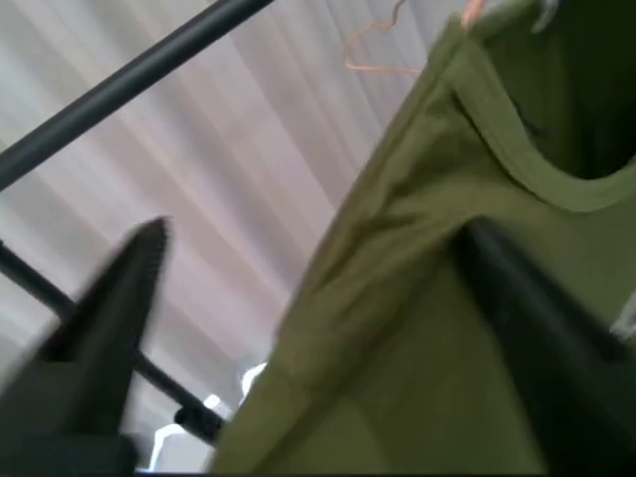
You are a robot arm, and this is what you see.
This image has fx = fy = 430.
At what distance from the camera does the surface at <358, 53> appear? Roughly is fine. Reply in plain English.

I'd estimate 103 cm.

Give me the depth of the surface at <52, 256>. Roughly is fine. Reply in plain English.

Maybe 96 cm.

depth of the surface at <186, 349>
Roughly is fine. Reply in plain English.

Maybe 126 cm.

Roughly how far is the surface at <372, 117> from the surface at <143, 200> in the actual scene? Roughly is fine. Reply in plain English.

It's about 62 cm.

